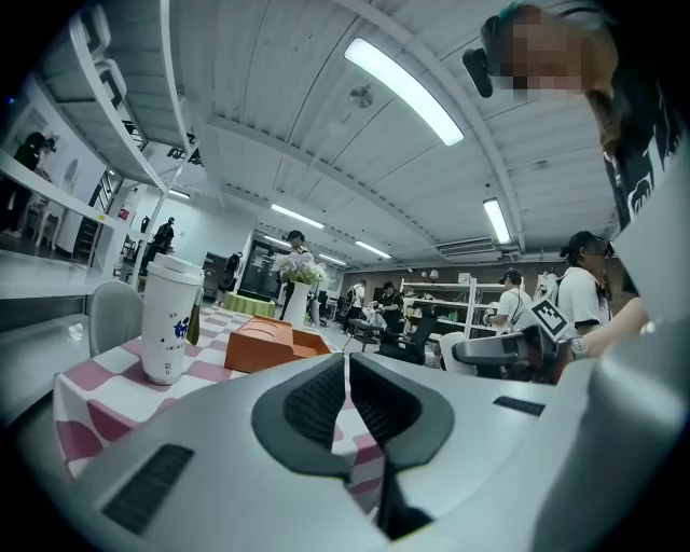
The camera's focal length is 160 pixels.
Input: Does the surface at (263,218) appear closer to the camera than the surface at (197,291) in this picture? (yes/no)
Output: no
Input: Estimate how far from the lens the surface at (270,305) is. [m]
Output: 1.89 m
Input: What is the depth value of the surface at (329,319) (m)?
Output: 4.83 m
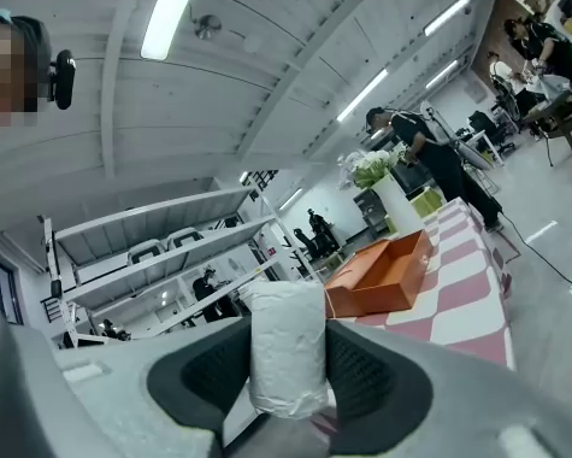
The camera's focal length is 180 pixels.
Input: Does the surface at (239,185) appear closer to the camera than the surface at (245,362) in this picture? (yes/no)
Output: no
Input: Estimate how far from the lens the surface at (304,86) is. [m]
Output: 2.36 m
Input: What is the depth value of the surface at (260,164) (m)?
Output: 3.35 m
